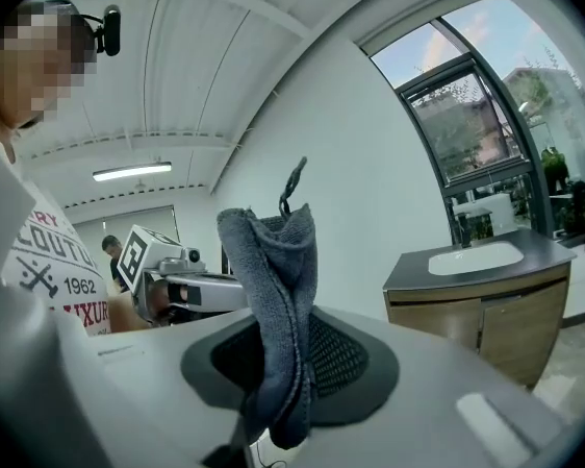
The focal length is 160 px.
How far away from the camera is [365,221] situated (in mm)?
1130

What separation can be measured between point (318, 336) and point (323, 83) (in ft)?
5.728

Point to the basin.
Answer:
(477, 259)

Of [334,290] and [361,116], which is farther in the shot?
[334,290]

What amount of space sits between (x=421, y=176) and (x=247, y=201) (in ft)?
7.472

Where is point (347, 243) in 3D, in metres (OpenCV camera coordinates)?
(0.465, 0.081, 1.296)

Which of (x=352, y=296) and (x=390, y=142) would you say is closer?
(x=390, y=142)

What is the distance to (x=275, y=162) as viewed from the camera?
5.810ft

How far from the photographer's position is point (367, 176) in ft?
3.419

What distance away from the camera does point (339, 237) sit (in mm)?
1334

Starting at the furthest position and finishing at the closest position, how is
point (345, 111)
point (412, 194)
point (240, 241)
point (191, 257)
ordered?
point (345, 111)
point (412, 194)
point (191, 257)
point (240, 241)

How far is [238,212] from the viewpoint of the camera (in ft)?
0.294

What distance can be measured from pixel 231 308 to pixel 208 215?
13.112 feet

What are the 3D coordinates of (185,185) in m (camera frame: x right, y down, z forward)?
(-2.508, -1.131, 3.191)

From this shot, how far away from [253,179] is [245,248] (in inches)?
91.41

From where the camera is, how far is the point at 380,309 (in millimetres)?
1167

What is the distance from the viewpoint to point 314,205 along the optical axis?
4.830 ft

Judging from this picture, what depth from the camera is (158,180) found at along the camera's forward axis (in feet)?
8.547
